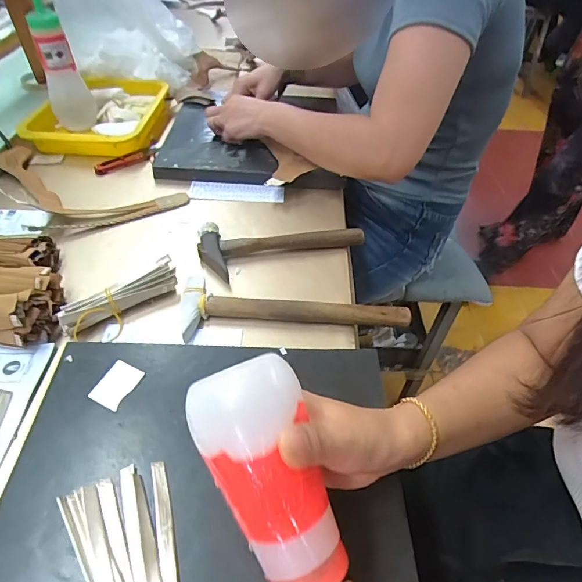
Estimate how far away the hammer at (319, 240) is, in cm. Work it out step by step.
Edge pixels: (198, 237), (363, 242)
Physical size across the line of sight ≈ 20.9 cm
Apparent size = √((363 − 198)² + (242 − 237)²) = 165 px
Focal length ≈ 410 px
Distance from the camera = focal length × physical size ÷ apparent size = 410 × 20.9 ÷ 165 = 51.9 cm
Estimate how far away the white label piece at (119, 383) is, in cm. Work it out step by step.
Edge pixels: (132, 365), (100, 405)
Physical size across the line of sight ≈ 4.6 cm
Apparent size = √((132 − 100)² + (405 − 365)²) = 51 px
Distance from the camera = focal length × physical size ÷ apparent size = 410 × 4.6 ÷ 51 = 37.0 cm
